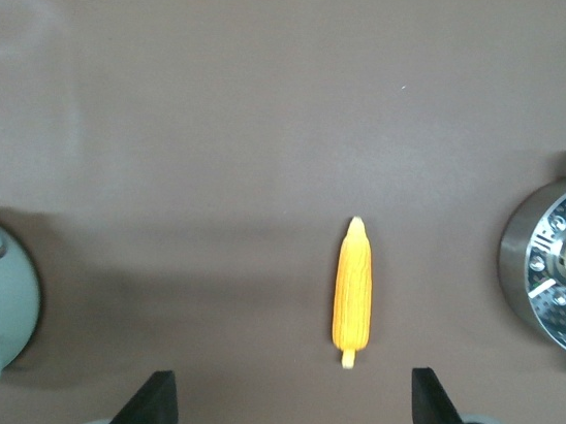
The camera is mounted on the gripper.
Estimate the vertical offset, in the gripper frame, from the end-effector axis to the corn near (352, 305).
8.3 cm down.

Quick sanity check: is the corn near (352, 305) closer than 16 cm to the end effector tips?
Nope.

